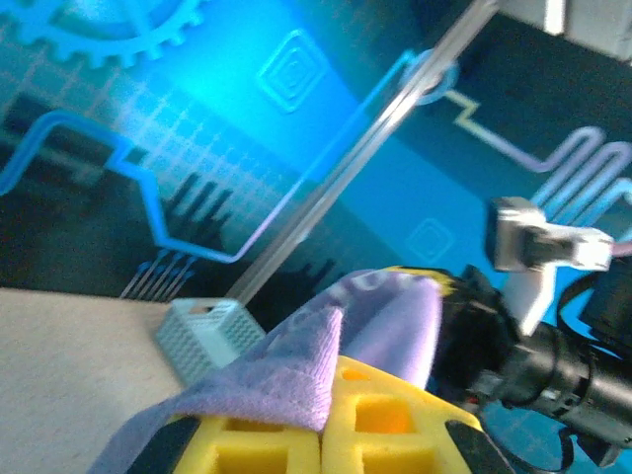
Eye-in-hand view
Q1. Any idea how far the purple cloth @ (296, 355) is from the surface at (423, 141)? Give it in cm.
A1. 81.8

Q2. Depth of the surface at (260, 83) from the viewer? Give it in cm.
A2. 63.0

Q3. Depth estimate for the purple cloth @ (296, 355), please. Give it in cm.
A3. 7.0

